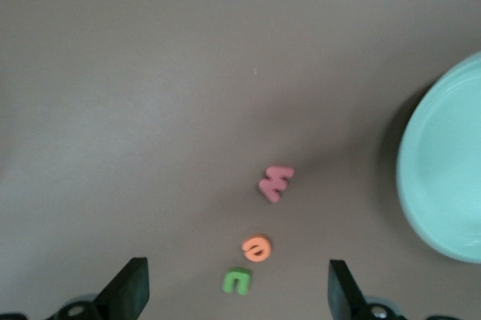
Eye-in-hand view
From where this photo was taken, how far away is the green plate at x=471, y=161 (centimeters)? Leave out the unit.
30.3
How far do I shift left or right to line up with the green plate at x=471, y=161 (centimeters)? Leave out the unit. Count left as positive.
-21.6
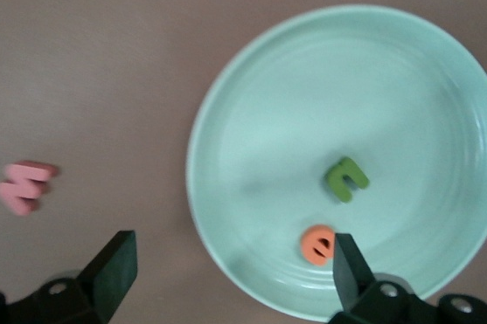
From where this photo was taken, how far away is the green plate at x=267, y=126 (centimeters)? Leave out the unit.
21.7
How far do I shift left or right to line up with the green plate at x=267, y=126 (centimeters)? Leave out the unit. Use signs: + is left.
-1.6
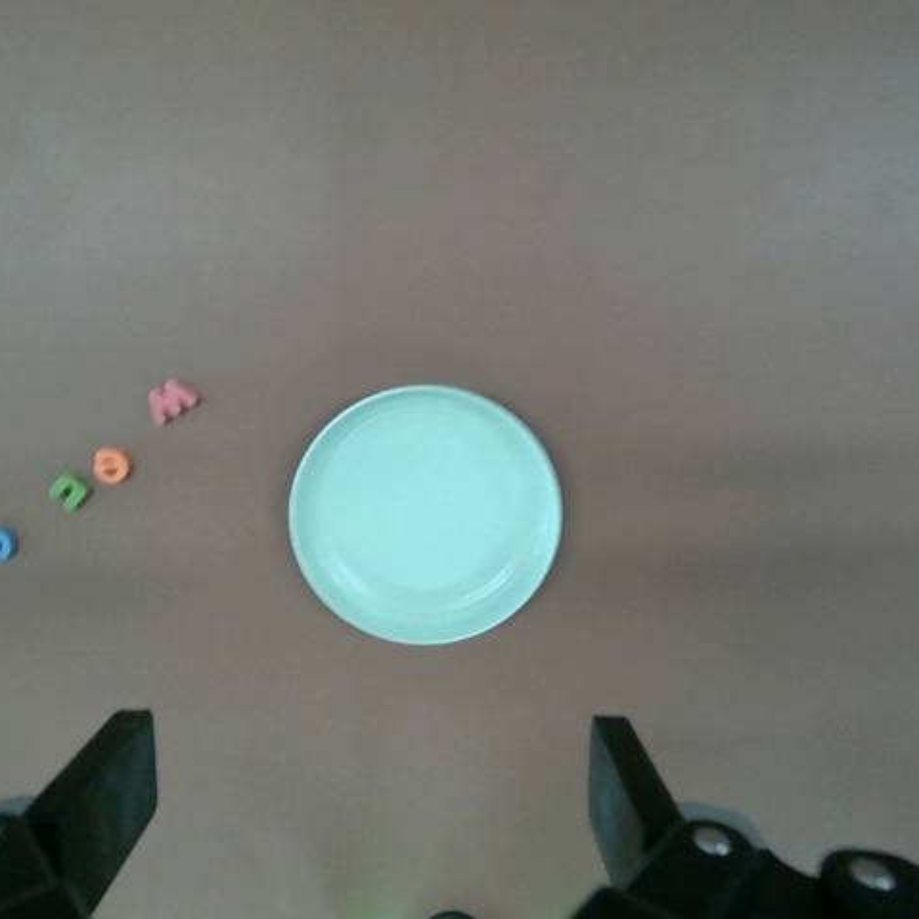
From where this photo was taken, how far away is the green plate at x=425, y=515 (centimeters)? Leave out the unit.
56.2
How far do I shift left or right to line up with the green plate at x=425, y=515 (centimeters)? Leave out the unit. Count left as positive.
-1.3
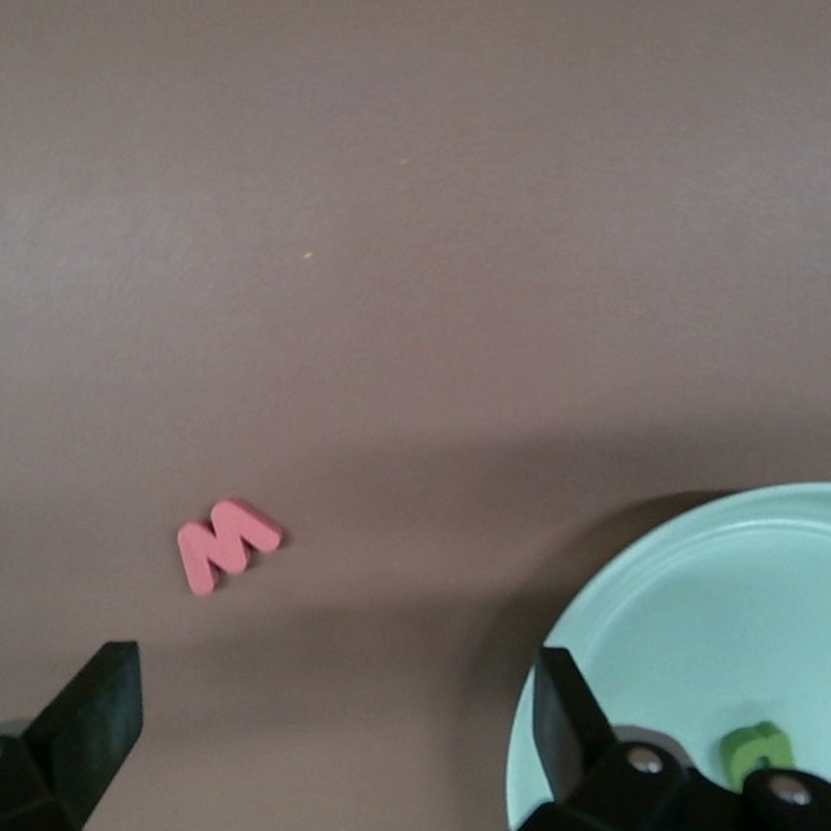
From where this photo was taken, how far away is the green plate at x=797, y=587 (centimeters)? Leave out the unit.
23.7
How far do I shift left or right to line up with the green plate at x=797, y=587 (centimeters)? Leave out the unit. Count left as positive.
-15.8
